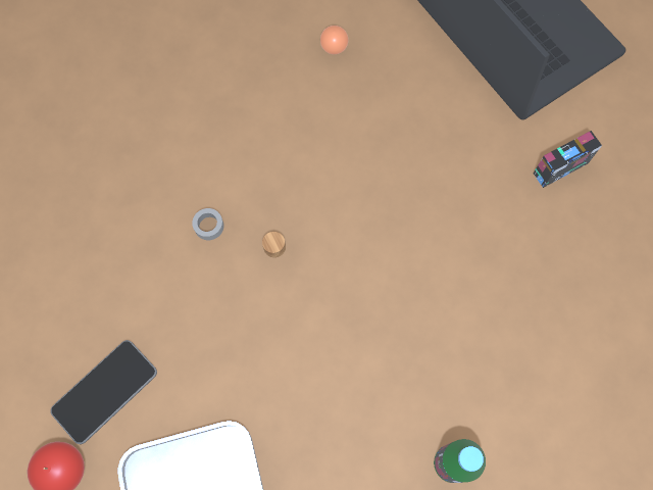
Relative to the camera, the phone seen at x=103, y=392 sits at a depth of 1135 mm.
Relative to the camera, the spot at x=397, y=364 sits at a depth of 1149 mm.
Relative to the camera, the bottle seen at x=459, y=461 sits at a depth of 947 mm.
Relative to the camera, the ball seen at x=334, y=40 sits at a depth of 1280 mm.
Relative to the camera, the spot at x=431, y=119 sits at a depth of 1280 mm.
